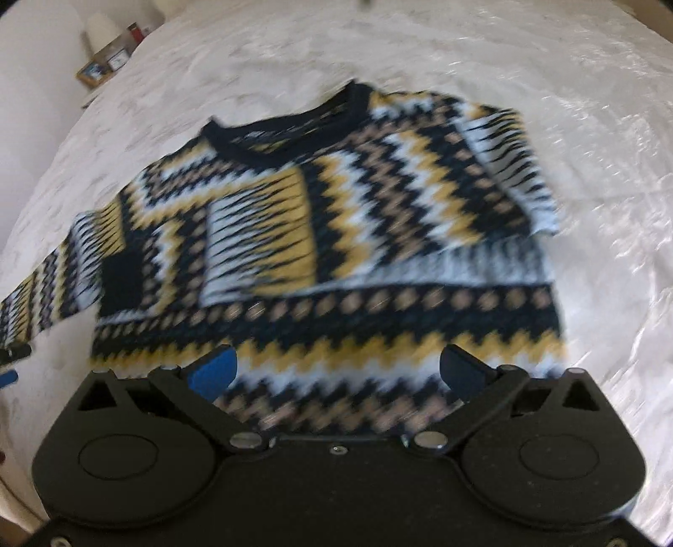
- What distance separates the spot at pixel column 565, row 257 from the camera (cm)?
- 18.0 cm
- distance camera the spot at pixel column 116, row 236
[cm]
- 29.1 cm
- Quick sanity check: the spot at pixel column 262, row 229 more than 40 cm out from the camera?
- no
